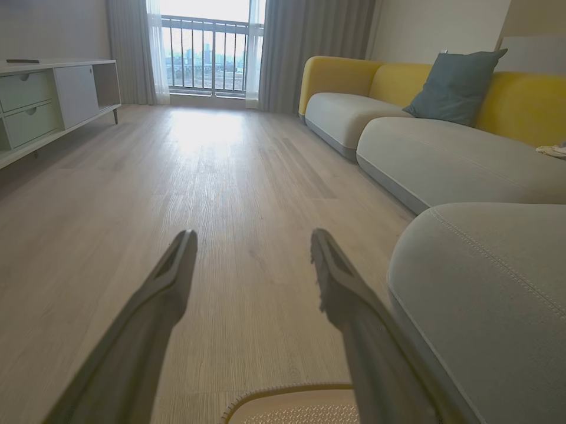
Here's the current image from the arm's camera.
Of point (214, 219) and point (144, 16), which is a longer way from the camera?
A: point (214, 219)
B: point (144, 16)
B
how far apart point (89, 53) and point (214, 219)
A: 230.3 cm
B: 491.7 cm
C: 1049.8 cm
A
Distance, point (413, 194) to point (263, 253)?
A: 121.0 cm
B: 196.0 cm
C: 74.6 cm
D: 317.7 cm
C
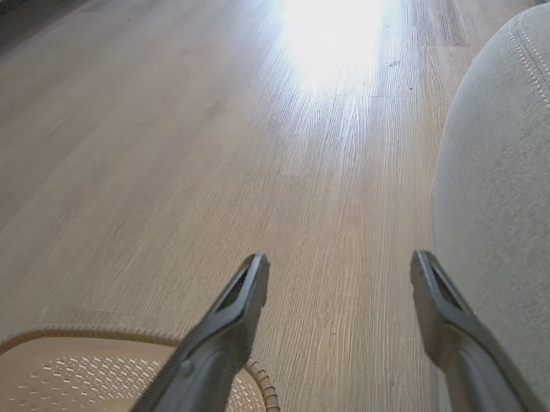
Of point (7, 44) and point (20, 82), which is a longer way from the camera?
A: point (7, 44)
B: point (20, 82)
A
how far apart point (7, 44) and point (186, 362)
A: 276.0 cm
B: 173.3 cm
B
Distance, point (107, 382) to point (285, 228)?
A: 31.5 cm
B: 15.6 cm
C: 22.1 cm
A
